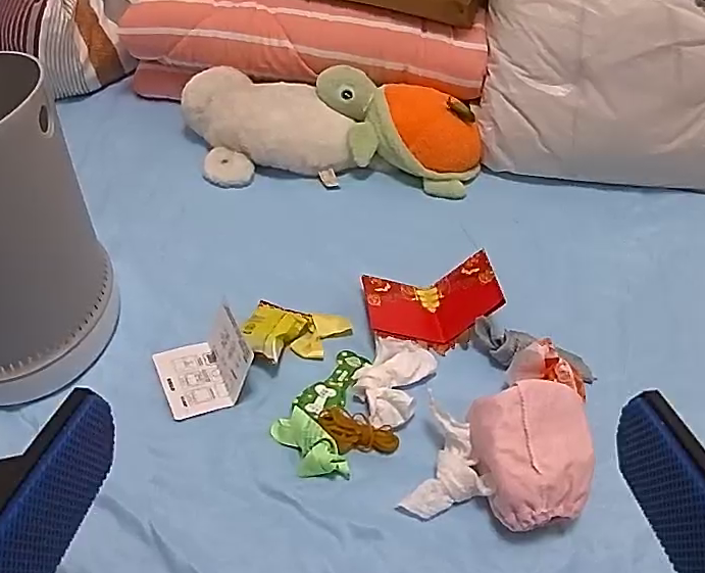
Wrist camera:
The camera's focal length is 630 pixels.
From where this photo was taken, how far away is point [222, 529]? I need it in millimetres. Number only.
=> 501
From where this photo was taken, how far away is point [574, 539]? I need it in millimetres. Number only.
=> 497
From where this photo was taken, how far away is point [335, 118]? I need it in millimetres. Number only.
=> 843
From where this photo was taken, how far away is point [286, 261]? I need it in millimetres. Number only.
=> 744
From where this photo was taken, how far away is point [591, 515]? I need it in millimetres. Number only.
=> 513
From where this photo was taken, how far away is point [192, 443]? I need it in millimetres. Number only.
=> 561
